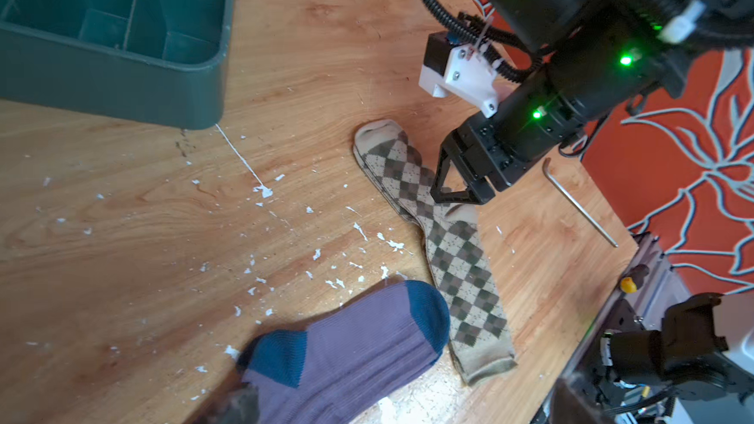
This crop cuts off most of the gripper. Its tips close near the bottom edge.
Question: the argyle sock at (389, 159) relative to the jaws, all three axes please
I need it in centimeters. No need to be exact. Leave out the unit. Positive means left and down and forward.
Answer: [1, 0, 29]

